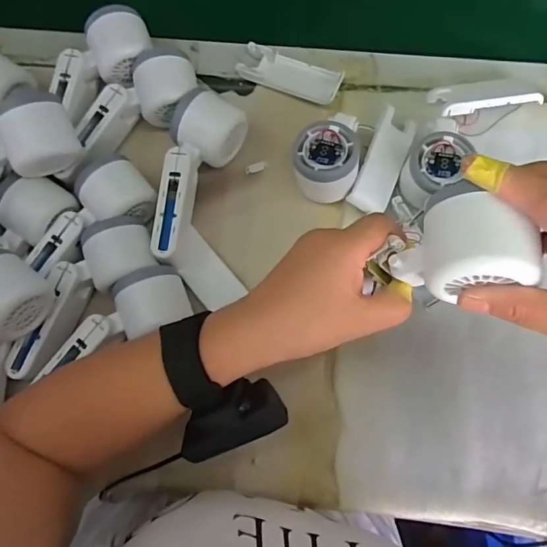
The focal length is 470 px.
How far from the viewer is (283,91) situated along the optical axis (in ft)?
1.543

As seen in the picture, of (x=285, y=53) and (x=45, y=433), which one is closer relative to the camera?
(x=45, y=433)

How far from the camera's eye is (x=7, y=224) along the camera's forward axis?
0.413 meters

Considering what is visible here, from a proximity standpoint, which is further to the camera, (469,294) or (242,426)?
(242,426)

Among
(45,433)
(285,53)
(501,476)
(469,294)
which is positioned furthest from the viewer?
(285,53)

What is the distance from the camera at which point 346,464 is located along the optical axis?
40.3cm

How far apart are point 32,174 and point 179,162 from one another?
0.127m

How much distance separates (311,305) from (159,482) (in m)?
0.232

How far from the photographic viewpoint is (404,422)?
1.352 feet

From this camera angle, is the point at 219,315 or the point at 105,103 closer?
the point at 219,315

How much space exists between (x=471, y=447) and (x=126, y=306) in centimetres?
31.8

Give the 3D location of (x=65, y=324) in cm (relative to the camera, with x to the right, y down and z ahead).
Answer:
(-18.1, 4.5, 40.9)

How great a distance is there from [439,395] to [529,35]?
0.463 m

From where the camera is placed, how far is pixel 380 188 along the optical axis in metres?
0.430

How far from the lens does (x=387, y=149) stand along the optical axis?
1.431 ft

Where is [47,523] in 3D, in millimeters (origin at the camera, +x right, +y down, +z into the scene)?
(-133, 147, 276)

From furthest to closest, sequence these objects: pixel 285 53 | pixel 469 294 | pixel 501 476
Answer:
pixel 285 53, pixel 501 476, pixel 469 294

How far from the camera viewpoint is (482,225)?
0.238 m

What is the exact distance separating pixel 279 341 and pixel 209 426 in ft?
0.252

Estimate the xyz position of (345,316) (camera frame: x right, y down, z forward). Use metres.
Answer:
(0.044, 0.026, 0.285)

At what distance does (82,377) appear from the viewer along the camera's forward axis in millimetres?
309

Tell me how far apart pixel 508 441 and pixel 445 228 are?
25.8cm

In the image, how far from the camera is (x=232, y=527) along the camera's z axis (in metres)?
0.266
